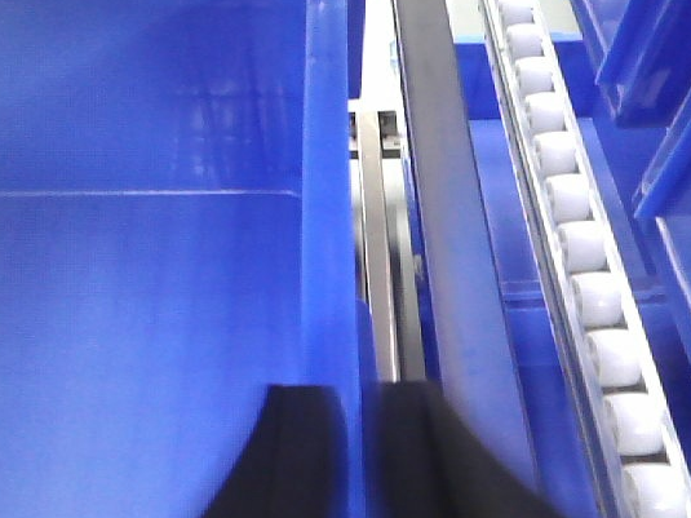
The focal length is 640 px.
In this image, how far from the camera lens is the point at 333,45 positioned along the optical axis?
22.6cm

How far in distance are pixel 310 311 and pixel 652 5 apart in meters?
0.304

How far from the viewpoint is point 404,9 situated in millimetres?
451

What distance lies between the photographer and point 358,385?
14.9cm

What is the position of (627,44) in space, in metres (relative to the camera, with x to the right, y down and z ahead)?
(0.171, -0.131, 0.391)

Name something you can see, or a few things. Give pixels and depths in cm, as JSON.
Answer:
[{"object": "bin", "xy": [125, 286], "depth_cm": 34.3}, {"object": "rollers", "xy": [577, 247], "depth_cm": 38.4}]

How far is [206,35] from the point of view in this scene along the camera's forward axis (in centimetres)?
29.1

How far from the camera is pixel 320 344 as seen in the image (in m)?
0.163

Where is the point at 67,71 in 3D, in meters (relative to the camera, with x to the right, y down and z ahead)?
(-0.131, -0.088, 0.302)

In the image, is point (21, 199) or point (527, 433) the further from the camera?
point (21, 199)

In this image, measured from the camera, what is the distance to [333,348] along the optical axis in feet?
0.530

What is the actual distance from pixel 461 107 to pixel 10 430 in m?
0.305

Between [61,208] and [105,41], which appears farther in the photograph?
[61,208]

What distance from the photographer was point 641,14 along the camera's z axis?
1.214 feet

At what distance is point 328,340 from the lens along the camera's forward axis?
0.163 meters

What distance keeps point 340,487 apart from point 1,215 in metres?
0.343

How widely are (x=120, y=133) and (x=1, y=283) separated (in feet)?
0.338
